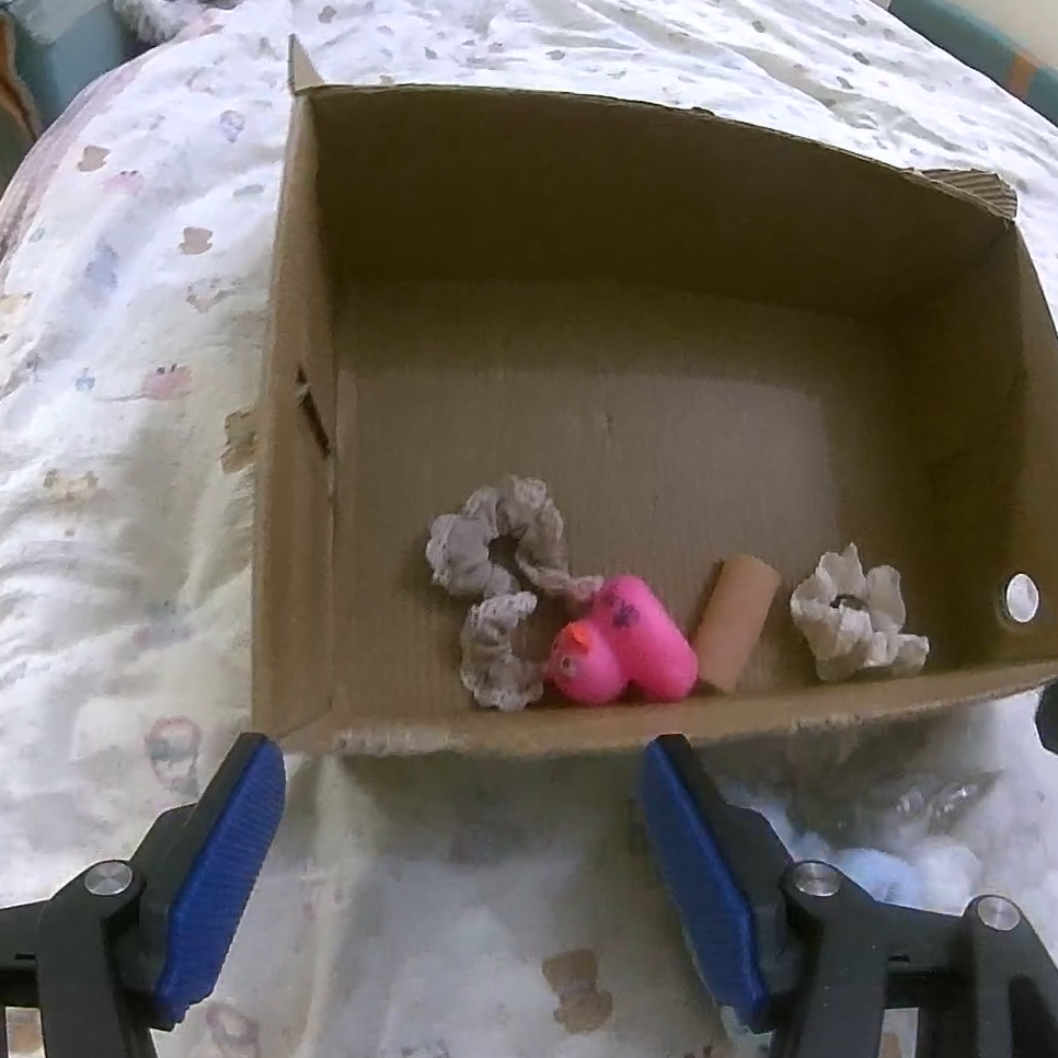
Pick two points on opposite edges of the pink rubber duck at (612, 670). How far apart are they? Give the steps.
Real size ≈ 3.9 cm
Edge pixels: (581, 702), (668, 616)
Apparent size = √((668 − 581)² + (702 − 616)²) = 122 px
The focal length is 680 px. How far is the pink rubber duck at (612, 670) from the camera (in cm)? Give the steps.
Distance = focal length × real size ÷ apparent size = 680 × 3.9 ÷ 122 = 21.7 cm
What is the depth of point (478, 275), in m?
0.262
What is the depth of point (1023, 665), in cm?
18.7
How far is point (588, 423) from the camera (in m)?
0.256
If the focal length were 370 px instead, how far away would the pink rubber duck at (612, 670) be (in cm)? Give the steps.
Distance = focal length × real size ÷ apparent size = 370 × 3.9 ÷ 122 = 11.8 cm
